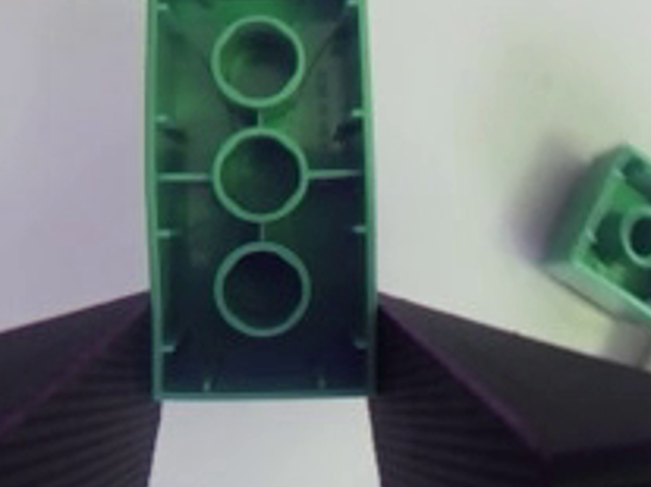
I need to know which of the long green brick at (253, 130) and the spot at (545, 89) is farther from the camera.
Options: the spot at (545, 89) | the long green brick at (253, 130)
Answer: the spot at (545, 89)
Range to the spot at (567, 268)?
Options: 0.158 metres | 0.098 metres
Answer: 0.158 metres
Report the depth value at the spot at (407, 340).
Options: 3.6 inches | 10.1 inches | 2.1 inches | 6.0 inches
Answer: 3.6 inches
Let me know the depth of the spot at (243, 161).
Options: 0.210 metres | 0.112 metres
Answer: 0.112 metres
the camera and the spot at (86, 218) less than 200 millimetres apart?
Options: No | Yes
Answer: Yes
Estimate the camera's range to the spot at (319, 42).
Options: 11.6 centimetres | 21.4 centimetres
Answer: 11.6 centimetres
